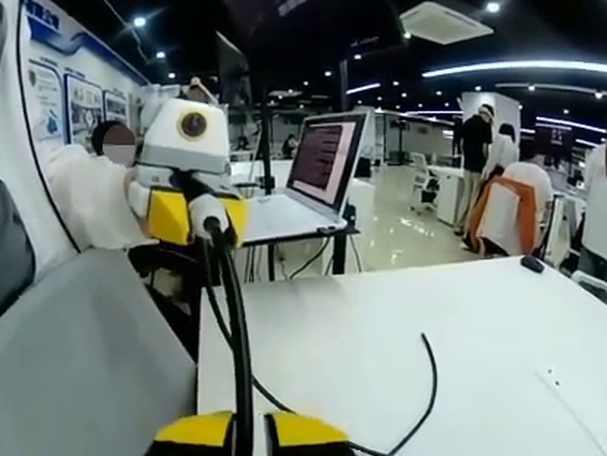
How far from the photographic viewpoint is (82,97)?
7.005ft

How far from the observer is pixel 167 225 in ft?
0.59

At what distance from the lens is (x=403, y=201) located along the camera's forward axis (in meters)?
4.89

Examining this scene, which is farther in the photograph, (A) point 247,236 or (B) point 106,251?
(A) point 247,236

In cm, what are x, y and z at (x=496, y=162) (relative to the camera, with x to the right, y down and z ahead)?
(184.0, -68.3, 247.2)

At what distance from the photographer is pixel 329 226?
0.64 meters

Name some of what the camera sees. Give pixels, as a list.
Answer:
- cable (235,348)

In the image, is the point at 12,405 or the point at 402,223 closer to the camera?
the point at 12,405

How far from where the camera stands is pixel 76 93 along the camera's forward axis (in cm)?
202.1

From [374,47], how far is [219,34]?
110.2 cm

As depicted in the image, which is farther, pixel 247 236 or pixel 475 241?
pixel 475 241

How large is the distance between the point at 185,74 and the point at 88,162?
191.94 inches

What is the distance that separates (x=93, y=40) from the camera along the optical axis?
220.4 cm

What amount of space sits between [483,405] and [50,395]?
53.9 cm

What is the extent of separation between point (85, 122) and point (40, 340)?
9.572 feet

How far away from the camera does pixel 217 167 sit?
254 millimetres

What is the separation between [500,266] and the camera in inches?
34.04

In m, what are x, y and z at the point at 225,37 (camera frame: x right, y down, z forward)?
(-0.342, -0.972, 1.298)
